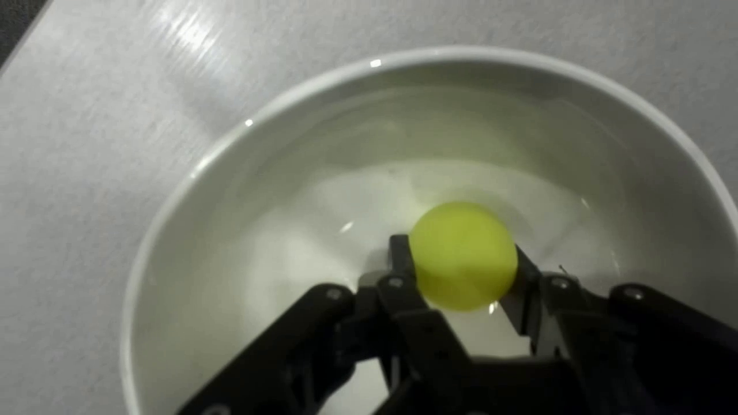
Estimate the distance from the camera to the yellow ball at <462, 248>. approximately 150 millimeters
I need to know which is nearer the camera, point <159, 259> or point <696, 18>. point <159, 259>
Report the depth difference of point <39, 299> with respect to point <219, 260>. approximately 48 millimeters
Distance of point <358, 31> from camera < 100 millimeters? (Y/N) N
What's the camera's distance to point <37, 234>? approximately 180 millimeters
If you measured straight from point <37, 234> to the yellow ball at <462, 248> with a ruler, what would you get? approximately 177 millimeters
